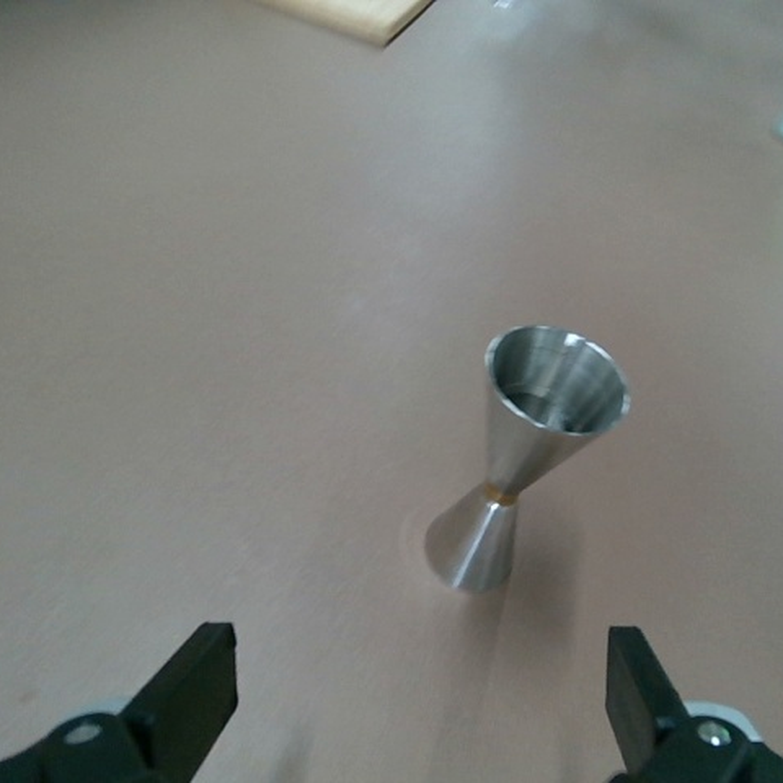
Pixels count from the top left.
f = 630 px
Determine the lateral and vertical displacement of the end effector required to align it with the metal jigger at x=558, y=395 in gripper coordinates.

Right 4.4 centimetres; up 5.8 centimetres

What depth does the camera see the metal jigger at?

22.3 centimetres

